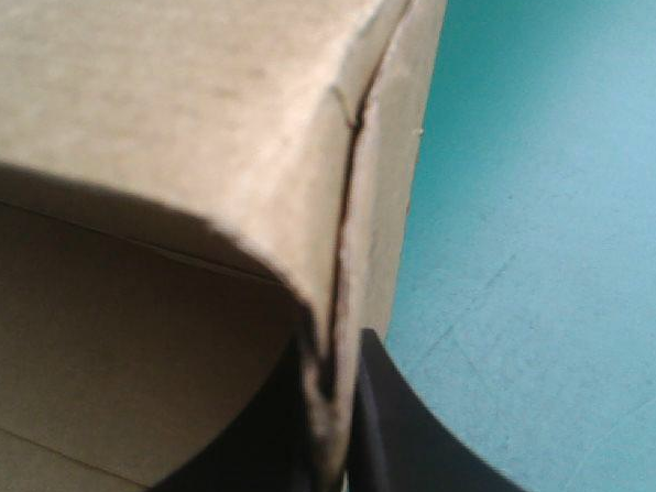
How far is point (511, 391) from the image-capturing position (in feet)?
0.793

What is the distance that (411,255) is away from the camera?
0.908 ft

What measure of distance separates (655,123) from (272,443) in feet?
1.114

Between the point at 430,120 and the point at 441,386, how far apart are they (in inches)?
6.36

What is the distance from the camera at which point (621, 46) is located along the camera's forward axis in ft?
1.200

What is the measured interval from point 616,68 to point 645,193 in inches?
4.06

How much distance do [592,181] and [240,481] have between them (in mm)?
292

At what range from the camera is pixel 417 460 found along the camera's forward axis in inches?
2.86

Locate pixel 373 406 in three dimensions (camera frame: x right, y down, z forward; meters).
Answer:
(0.007, 0.025, 0.088)

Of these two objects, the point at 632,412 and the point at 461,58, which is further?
the point at 461,58

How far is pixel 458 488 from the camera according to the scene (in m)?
0.066

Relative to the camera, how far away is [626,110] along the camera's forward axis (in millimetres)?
334

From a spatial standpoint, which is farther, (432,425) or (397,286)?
(397,286)

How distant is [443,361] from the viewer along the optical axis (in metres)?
0.248

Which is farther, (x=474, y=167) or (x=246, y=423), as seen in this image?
(x=474, y=167)

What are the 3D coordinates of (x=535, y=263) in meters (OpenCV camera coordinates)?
(0.104, 0.009, 0.276)

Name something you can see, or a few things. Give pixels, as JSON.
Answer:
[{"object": "wall", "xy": [176, 119]}]

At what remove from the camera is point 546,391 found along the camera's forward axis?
0.242 meters
